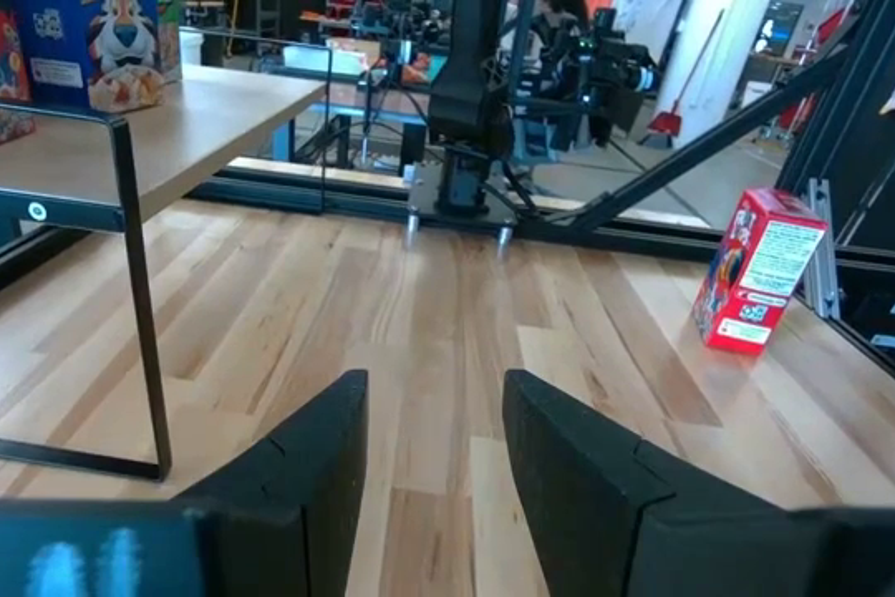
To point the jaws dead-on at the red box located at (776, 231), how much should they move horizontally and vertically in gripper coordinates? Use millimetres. Go 277 mm right and 31 mm down.
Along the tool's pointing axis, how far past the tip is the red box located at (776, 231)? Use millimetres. 301 mm more.
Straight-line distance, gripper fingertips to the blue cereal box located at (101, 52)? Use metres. Something like 0.321 m.
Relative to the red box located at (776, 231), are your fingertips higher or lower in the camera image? The fingertips are lower in the camera image.
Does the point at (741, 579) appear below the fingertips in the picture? Yes.
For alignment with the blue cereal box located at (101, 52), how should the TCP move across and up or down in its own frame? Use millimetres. Move 184 mm left and 87 mm up.
